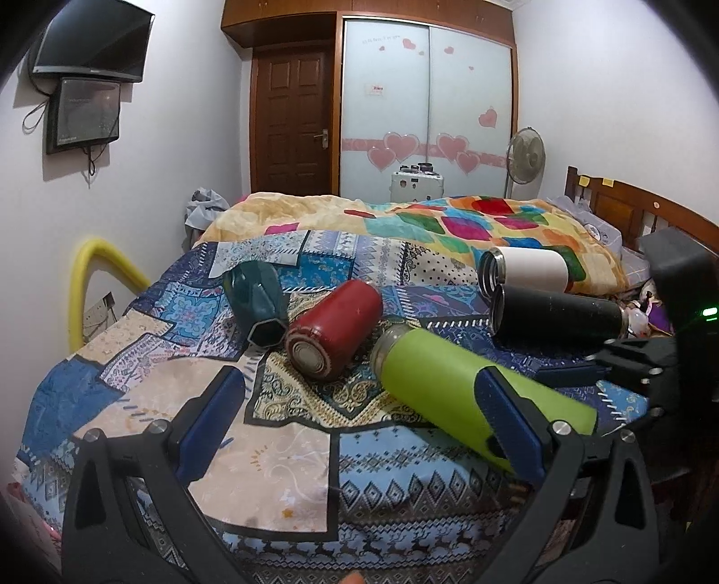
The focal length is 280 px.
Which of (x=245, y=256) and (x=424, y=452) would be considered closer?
(x=424, y=452)

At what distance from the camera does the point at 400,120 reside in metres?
1.847

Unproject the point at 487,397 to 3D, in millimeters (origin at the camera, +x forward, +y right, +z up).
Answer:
(95, 50, -42)

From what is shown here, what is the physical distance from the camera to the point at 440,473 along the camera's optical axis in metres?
0.146

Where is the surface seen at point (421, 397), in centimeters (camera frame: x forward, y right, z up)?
(18.0, 4.3, -7.5)

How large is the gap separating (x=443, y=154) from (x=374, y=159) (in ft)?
1.854

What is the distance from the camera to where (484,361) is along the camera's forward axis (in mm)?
179

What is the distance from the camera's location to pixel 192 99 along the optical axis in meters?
1.315

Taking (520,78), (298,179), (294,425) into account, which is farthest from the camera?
(298,179)

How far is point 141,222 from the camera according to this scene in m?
1.081

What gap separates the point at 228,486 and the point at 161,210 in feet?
5.438

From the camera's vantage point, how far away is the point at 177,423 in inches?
2.58

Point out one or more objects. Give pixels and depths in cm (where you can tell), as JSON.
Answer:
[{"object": "black cup", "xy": [557, 319], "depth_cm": 25.3}, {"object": "red cup", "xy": [335, 330], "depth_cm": 23.0}, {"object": "white cup", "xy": [526, 267], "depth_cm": 33.2}, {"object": "dark teal faceted cup", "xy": [256, 306], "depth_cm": 26.9}, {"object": "colourful quilt", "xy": [450, 225], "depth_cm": 82.5}, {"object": "lime-green cup", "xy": [468, 396]}]

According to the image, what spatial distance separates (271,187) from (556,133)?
8.632ft

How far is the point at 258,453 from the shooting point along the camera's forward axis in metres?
0.167

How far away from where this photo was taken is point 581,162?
1172mm

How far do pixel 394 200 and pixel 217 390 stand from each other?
1.867 m

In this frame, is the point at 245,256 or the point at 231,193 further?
the point at 231,193
